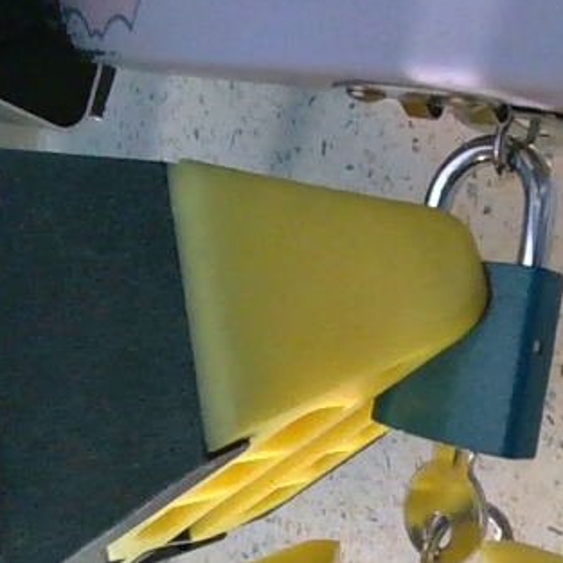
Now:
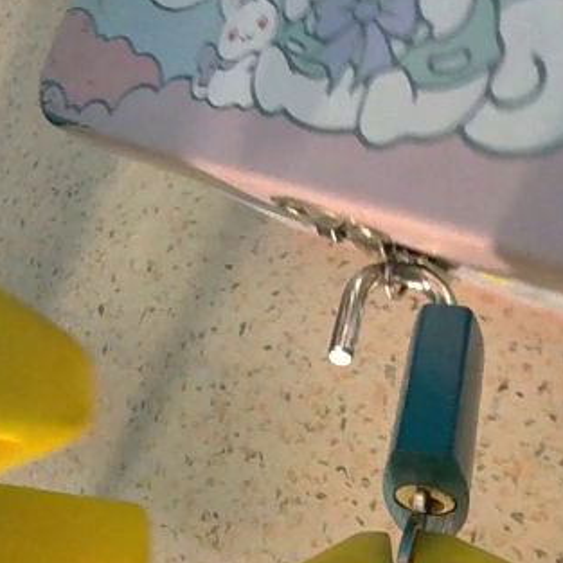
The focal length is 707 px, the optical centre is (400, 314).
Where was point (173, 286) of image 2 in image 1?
[256, 104]
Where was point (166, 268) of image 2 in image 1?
[247, 85]
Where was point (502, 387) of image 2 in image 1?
out of view
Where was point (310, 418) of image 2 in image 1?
hidden
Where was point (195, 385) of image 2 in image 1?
hidden
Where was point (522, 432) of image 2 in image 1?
out of view
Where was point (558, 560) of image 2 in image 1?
out of view
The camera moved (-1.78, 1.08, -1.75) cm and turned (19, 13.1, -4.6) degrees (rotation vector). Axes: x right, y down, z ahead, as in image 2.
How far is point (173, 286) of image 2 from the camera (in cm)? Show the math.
Match in image 1: (256, 104)
Lens distortion: small
Without the rotation = (256, 104) rotated by (-19, -13.1, 4.6) degrees = (95, 321)
Shift in x = 95 - 173 = -78 px
Pixels from centre = 95 - 400 = -305 px
Depth = (focal length × move right - pixels from centre × move ahead) / shift = (707 × (-1.78) - (-305) × (-1.75)) / (-78) = (-1258.46 - 533.75) / (-78) = -1792.21 / (-78) = 23.0 cm
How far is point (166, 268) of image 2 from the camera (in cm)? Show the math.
Match in image 1: (247, 85)
Lens distortion: small
Without the rotation = (247, 85) rotated by (-19, -13.1, 4.6) degrees = (89, 302)
Shift in x = 89 - 166 = -77 px
Pixels from centre = 89 - 400 = -311 px
Depth = (focal length × move right - pixels from centre × move ahead) / shift = (707 × (-1.78) - (-311) × (-1.75)) / (-77) = (-1258.46 - 544.25) / (-77) = -1802.71 / (-77) = 23.4 cm
